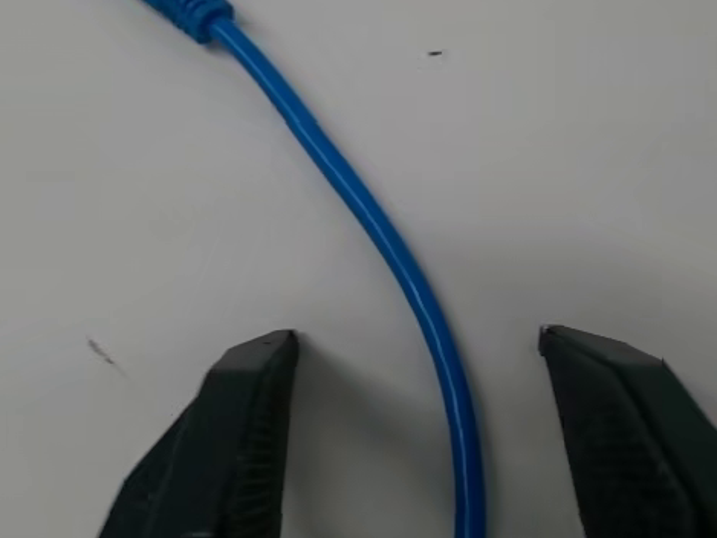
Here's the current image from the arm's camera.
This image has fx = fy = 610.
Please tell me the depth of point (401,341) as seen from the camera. about 10.2 centimeters
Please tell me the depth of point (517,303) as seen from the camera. about 10.1 centimeters
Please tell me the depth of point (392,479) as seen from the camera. about 9.3 centimeters
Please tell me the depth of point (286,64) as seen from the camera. about 12.2 centimeters
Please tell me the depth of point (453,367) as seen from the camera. about 9.4 centimeters
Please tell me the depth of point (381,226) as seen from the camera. about 10.3 centimeters
